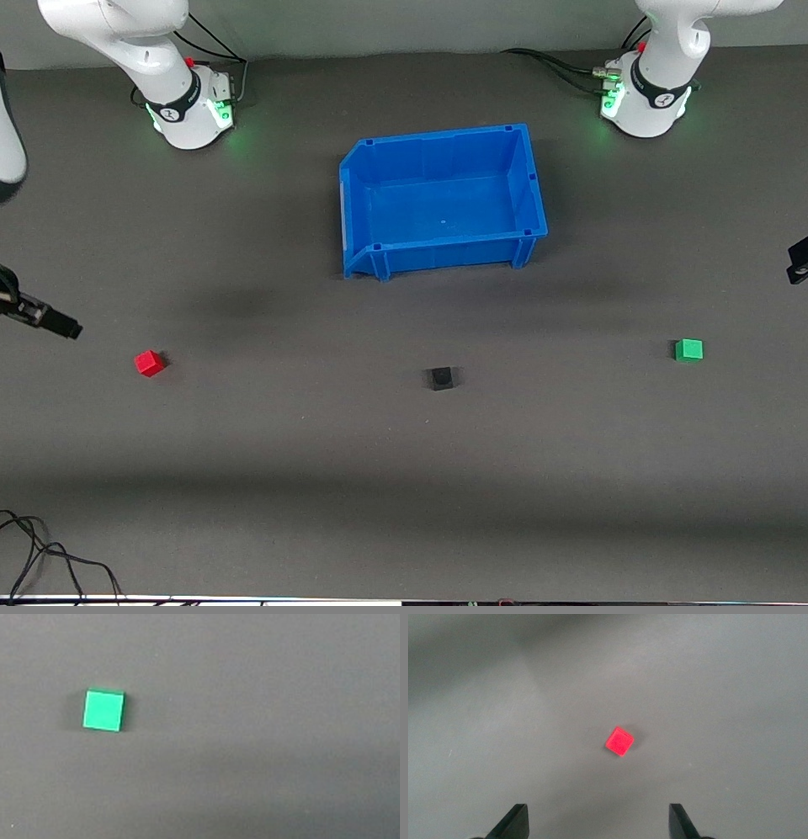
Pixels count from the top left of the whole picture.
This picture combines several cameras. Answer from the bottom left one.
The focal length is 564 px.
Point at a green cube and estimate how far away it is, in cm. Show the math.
Position in the image: (103, 710)
Opposite edges: (101, 729), (106, 690)
Span in pixels = √((106 − 101)² + (729 − 690)²) = 39 px
Real span ≈ 3.9 cm
Depth = focal length × real span / span in pixels = 564 × 3.9 / 39 = 56.4 cm
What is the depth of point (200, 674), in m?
0.574
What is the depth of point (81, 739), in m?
0.580
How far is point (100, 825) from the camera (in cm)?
59.1
